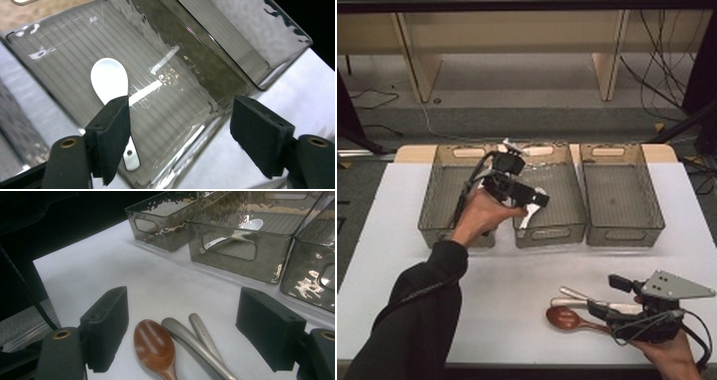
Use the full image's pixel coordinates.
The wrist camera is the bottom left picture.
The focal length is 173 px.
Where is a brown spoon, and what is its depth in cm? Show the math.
Location: (156, 347)
Opposite edges: (135, 351), (174, 348)
Apparent size = √((174 - 135)² + (351 - 348)²) = 39 px
Real size ≈ 4.3 cm
Distance = focal length × real size / apparent size = 173 × 4.3 / 39 = 19.1 cm
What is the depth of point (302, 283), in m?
0.19
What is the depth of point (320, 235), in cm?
26.2
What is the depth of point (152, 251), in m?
0.38
